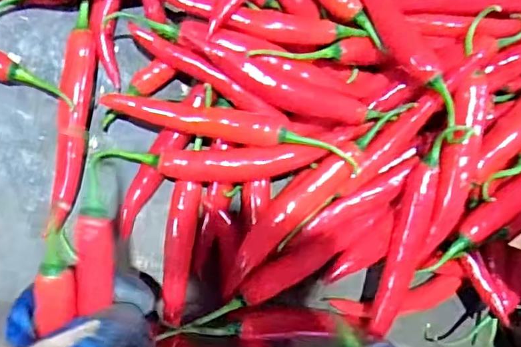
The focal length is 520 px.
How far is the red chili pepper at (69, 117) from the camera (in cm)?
36.4
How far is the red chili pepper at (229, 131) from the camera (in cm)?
36.6
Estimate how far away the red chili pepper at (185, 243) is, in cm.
37.1
